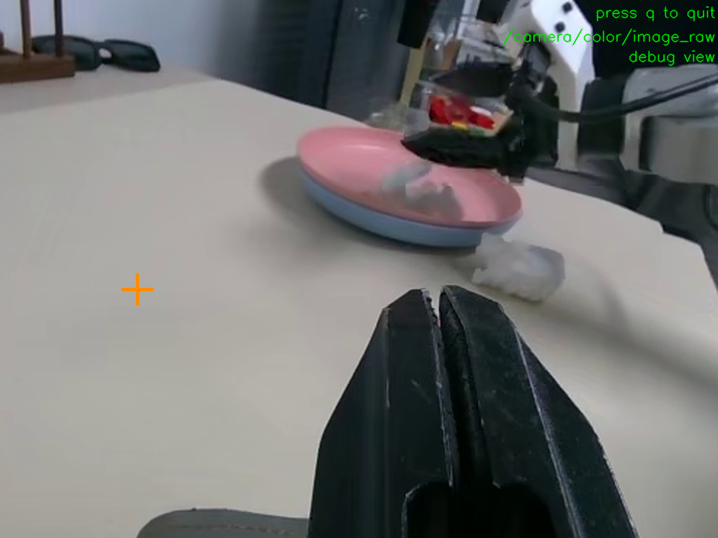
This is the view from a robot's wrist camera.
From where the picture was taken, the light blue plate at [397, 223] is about 38.6 centimetres away.
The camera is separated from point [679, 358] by 35.7 centimetres.
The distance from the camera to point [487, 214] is 46.1 centimetres.
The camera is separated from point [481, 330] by 7.7 centimetres.
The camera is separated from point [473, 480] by 6.0 centimetres.
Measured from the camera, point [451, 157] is 40.4 centimetres away.
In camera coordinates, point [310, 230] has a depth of 40.3 centimetres.
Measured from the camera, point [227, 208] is 40.8 centimetres away.
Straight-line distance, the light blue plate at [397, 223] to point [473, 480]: 33.0 centimetres.
